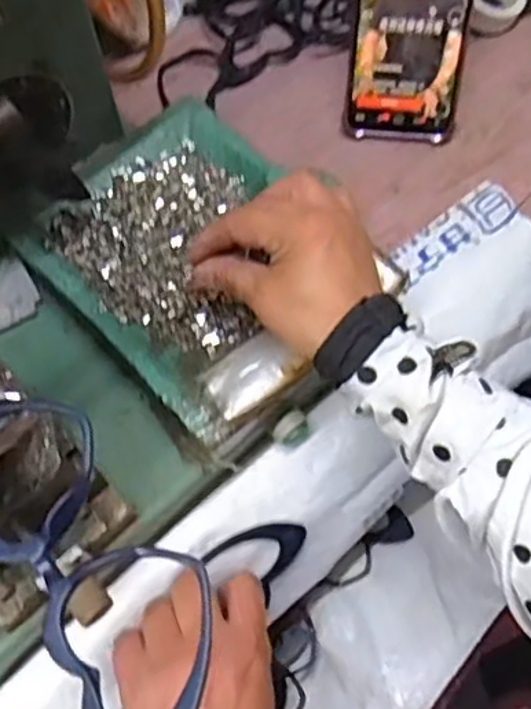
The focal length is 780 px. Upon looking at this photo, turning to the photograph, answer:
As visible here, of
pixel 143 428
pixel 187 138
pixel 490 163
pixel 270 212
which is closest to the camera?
pixel 270 212

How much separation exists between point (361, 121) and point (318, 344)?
9.66 inches

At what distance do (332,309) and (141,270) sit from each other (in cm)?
12.8

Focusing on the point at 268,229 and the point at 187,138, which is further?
the point at 187,138

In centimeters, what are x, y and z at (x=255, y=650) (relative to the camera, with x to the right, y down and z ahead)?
(-0.5, 15.2, 41.2)

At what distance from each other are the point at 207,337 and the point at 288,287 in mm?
75

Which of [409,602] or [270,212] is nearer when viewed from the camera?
[270,212]

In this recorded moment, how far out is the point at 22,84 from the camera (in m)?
0.401

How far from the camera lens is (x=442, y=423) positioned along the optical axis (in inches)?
14.83

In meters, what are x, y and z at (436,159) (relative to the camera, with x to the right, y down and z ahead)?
(0.124, -0.142, 0.565)

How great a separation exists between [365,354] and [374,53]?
0.255m

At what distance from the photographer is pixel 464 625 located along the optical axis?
52.0 centimetres

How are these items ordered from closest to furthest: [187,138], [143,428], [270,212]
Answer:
[270,212]
[143,428]
[187,138]

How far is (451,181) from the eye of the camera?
55.5cm

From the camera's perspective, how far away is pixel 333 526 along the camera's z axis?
487 millimetres

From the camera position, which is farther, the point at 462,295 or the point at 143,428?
the point at 462,295

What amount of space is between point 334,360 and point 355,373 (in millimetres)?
12

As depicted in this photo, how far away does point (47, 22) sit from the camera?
1.292 feet

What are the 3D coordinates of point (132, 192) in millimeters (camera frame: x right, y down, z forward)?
(-79, -97, 463)

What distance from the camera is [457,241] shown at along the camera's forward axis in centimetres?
53.1

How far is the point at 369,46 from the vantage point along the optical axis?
526 mm

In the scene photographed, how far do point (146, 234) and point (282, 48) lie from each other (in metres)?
0.240

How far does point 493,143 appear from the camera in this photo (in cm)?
57.1
